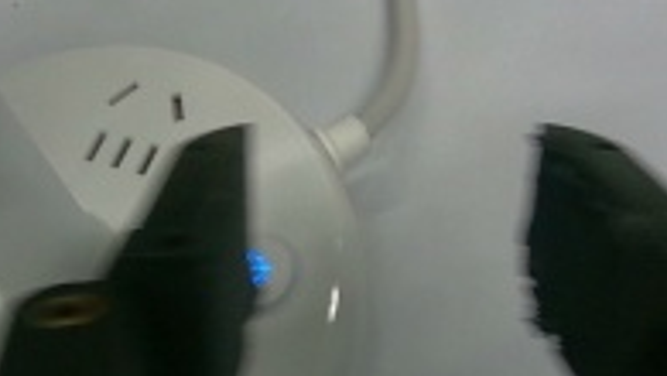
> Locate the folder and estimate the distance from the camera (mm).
not in view
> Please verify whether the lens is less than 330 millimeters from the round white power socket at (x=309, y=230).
yes
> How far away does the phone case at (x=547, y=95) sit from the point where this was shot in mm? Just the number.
can't see any phone case
